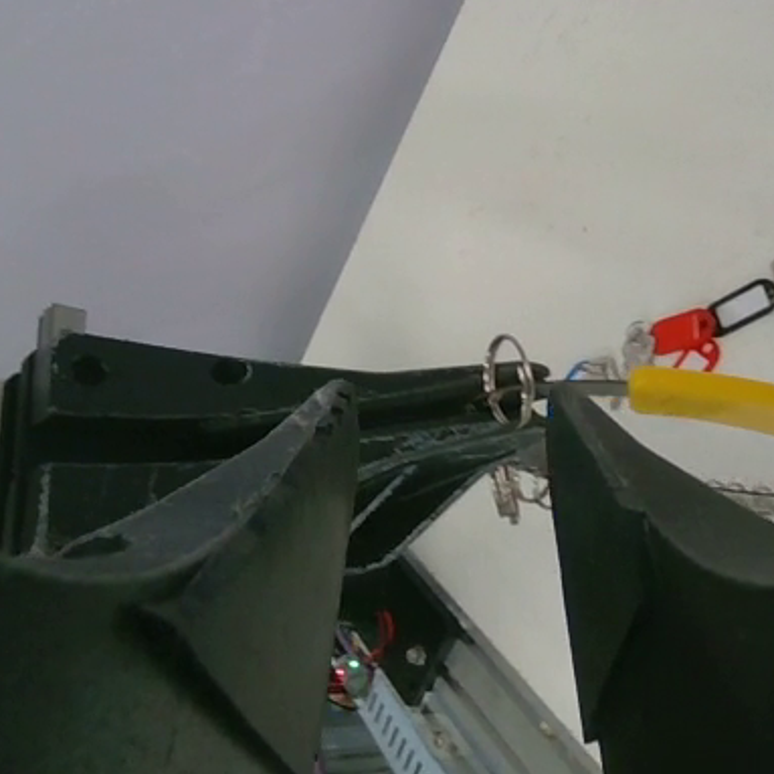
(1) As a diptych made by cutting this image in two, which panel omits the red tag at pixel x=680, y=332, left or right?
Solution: left
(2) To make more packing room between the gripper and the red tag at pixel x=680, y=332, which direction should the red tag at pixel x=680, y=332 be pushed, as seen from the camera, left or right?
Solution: right
